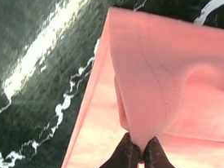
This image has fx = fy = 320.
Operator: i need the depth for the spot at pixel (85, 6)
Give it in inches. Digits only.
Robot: 8.4
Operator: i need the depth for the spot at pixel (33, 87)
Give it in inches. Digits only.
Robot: 9.3
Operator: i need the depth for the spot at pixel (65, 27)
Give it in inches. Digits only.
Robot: 8.6
